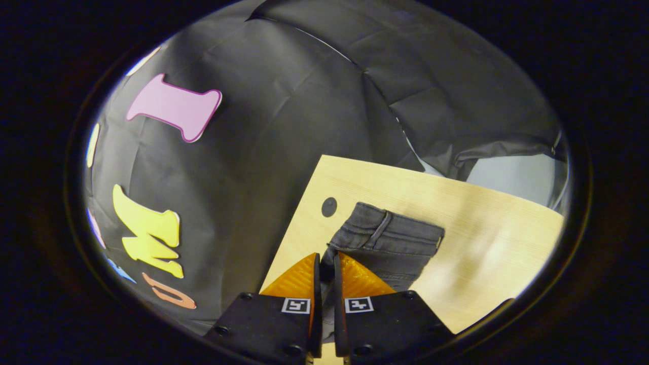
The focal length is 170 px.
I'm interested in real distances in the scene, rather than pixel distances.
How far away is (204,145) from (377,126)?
2.072 ft

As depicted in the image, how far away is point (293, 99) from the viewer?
0.443 m

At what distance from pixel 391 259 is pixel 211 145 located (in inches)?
18.38

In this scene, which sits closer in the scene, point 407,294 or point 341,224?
point 407,294

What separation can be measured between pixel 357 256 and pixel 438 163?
0.973m

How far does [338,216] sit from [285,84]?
47.5 cm

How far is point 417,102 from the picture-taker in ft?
1.834

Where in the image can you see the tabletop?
[471,203]

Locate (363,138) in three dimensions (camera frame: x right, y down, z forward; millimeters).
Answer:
(143, -209, 578)

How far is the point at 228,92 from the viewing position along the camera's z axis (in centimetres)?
32.2

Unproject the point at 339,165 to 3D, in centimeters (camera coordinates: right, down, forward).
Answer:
(4.0, -7.2, 46.2)

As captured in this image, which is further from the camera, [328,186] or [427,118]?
[427,118]

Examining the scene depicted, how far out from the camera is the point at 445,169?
0.808 m

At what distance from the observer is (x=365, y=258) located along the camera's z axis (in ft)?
0.483

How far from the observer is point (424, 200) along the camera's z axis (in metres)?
0.237

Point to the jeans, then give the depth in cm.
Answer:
[390,243], 14.9 cm

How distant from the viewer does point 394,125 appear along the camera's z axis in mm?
709

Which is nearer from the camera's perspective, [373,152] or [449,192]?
[449,192]

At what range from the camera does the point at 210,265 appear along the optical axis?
385mm
